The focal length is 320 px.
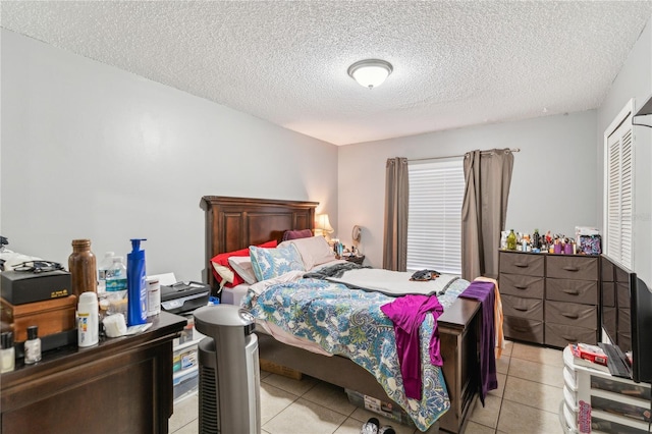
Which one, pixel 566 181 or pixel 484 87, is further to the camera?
pixel 566 181

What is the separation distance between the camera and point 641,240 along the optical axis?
6.85 ft

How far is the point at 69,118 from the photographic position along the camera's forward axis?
7.57 ft

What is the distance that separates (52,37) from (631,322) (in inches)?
147

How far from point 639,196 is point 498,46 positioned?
4.58 ft

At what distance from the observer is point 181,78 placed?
279cm

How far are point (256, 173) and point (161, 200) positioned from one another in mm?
1214

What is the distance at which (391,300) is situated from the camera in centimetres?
247

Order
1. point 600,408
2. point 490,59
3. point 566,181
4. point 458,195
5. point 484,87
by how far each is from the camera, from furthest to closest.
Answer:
point 458,195
point 566,181
point 484,87
point 490,59
point 600,408

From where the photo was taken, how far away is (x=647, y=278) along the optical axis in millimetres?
1959

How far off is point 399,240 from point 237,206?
248cm

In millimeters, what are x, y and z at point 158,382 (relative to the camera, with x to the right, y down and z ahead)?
(-629, 621, 1194)

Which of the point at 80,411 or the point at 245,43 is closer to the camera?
the point at 80,411

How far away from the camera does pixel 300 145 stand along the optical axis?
455 cm

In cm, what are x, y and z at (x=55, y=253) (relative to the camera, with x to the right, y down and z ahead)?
(-191, 25, 224)

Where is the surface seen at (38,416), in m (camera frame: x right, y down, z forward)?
(-0.83, 0.57, 0.91)

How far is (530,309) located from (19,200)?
4597 mm

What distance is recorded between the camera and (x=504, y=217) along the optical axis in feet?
13.2

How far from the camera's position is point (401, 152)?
479 centimetres

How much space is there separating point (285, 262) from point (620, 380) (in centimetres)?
260

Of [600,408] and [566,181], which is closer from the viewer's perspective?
[600,408]

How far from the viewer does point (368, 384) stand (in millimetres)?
2195

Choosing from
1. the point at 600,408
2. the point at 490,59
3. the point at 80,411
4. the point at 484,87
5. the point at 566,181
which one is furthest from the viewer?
the point at 566,181
